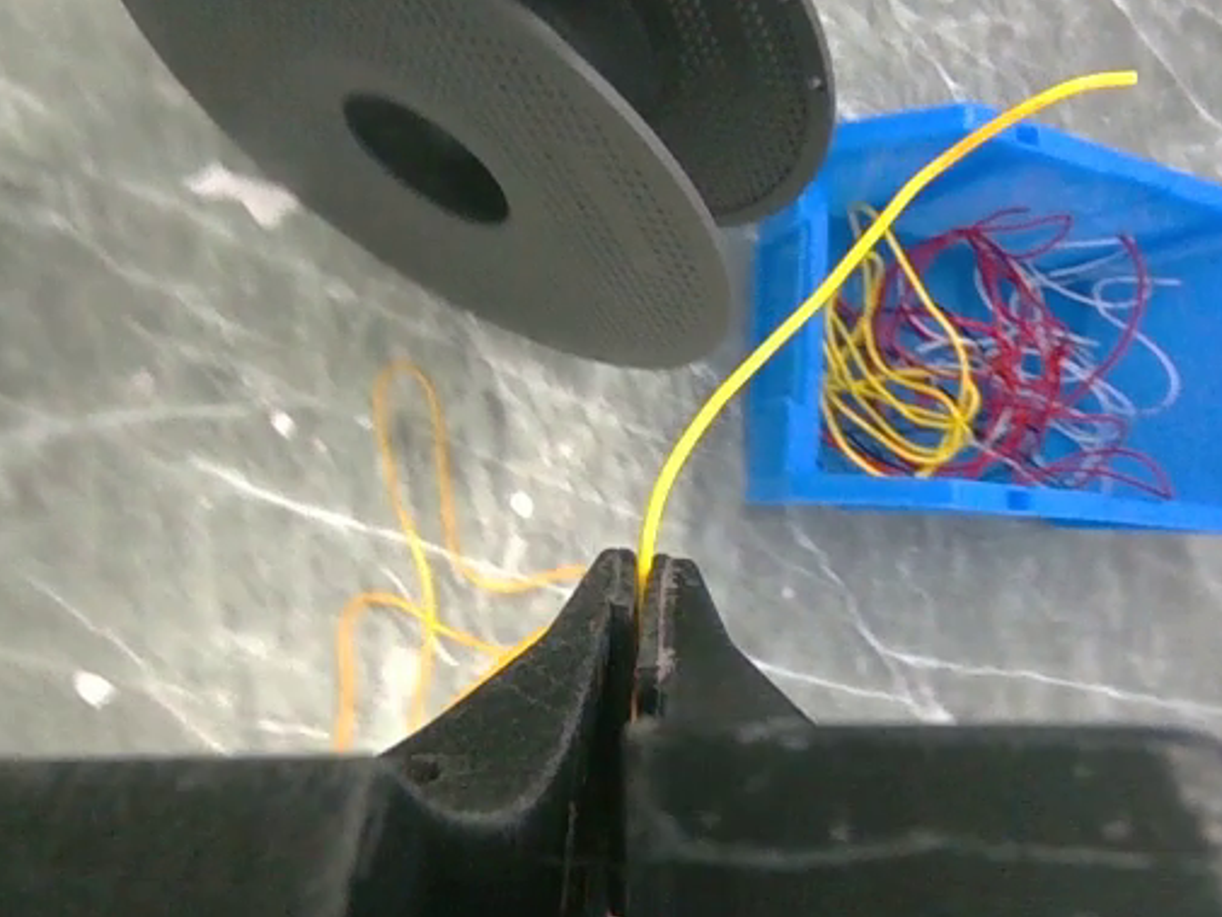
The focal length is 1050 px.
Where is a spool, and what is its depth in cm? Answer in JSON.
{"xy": [504, 54], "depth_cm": 22.9}
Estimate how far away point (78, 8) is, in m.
0.353
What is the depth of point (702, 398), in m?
0.459
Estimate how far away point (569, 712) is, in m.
0.087
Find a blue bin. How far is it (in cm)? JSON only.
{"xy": [1218, 235], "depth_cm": 49.0}
